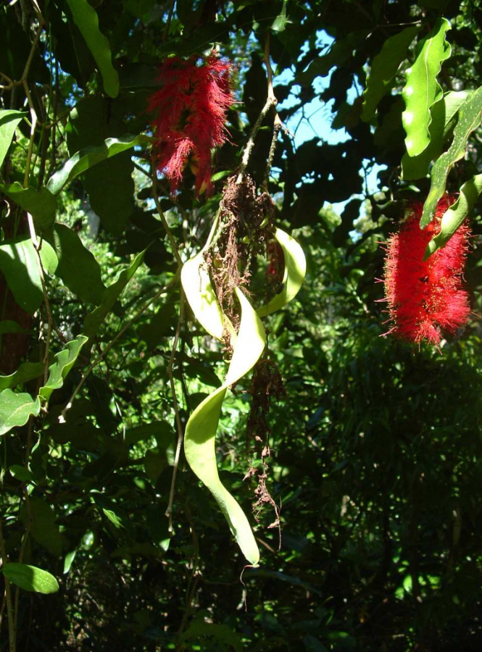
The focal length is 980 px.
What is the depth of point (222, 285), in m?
0.681
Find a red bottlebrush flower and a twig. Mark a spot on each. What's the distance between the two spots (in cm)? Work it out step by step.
Red bottlebrush flower: pixel (426, 279), depth ≈ 83.2 cm
Twig: pixel (176, 413), depth ≈ 74.7 cm
Gap across the image ≈ 23.1 cm
Depth gap = 83.2 − 74.7 = 8.5 cm
Straight-line distance = √(gap across the image² + depth gap²) = √(23.1² + 8.5²) = 24.6 cm
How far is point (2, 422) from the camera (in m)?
0.650
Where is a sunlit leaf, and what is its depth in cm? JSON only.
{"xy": [423, 86], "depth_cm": 73.0}
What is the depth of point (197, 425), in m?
0.597
